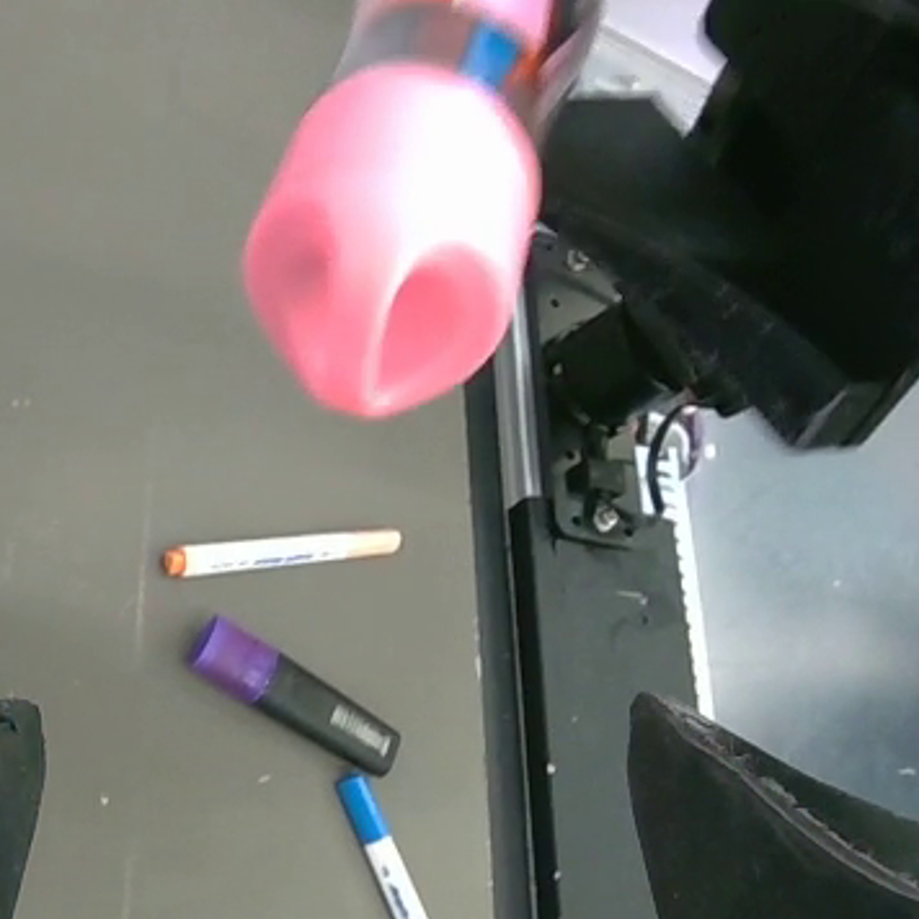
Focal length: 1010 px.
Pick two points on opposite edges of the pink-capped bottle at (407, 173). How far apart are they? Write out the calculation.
Physical size ≈ 3.9 cm
Opposite edges: (292, 140), (535, 210)
Size in pixels = √((535 - 292)² + (210 - 140)²) = 253 px
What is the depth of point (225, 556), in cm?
44.7
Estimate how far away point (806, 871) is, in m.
0.092
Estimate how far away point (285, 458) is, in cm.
49.0
